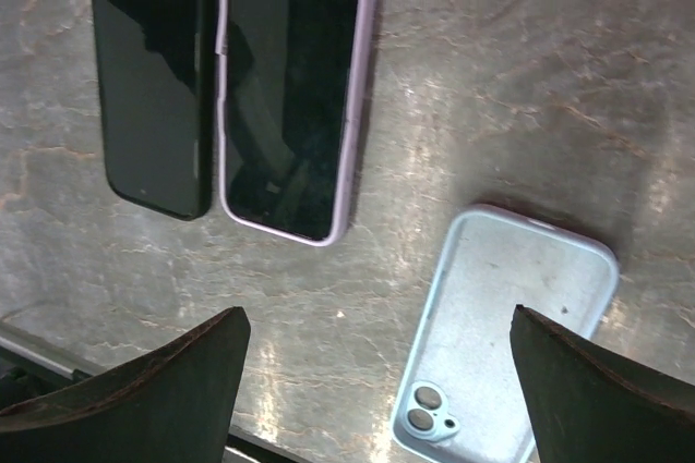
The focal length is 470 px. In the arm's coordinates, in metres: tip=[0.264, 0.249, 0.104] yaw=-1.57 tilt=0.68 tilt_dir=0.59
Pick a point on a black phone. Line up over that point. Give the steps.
Black phone: at (153, 33)
Going straight down, the gripper lands at: (450, 247)
Offset right in the picture ≈ -0.163 m
Offset up in the picture ≈ 0.100 m
Picture right, in the arm's axes = (cos(yaw), sin(yaw)) = (cos(-1.57), sin(-1.57)) = (0.001, -1.000)
Picture up, in the arm's axes = (-sin(yaw), cos(yaw)) = (1.000, 0.001)
Move = offset right × picture right + offset up × picture up = -0.163 × (0.001, -1.000) + 0.100 × (1.000, 0.001) = (0.100, 0.163) m
Target = tip + move = (0.264, 0.249) + (0.100, 0.163) = (0.364, 0.412) m
Length of the move = √(0.100² + 0.163²) = 0.191 m
Lined up to begin with (within 0.02 m)? 0.191 ≥ 0.02, so no
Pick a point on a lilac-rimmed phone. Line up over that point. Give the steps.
Lilac-rimmed phone: at (291, 43)
Going straight down, the gripper lands at: (450, 247)
Offset right in the picture ≈ -0.079 m
Offset up in the picture ≈ 0.091 m
Picture right, in the arm's axes = (cos(yaw), sin(yaw)) = (cos(-1.57), sin(-1.57)) = (0.001, -1.000)
Picture up, in the arm's axes = (-sin(yaw), cos(yaw)) = (1.000, 0.001)
Move = offset right × picture right + offset up × picture up = -0.079 × (0.001, -1.000) + 0.091 × (1.000, 0.001) = (0.091, 0.079) m
Target = tip + move = (0.264, 0.249) + (0.091, 0.079) = (0.355, 0.328) m
Length of the move = √(0.091² + 0.079²) = 0.121 m
Lined up to begin with (within 0.02 m)? 0.121 ≥ 0.02, so no
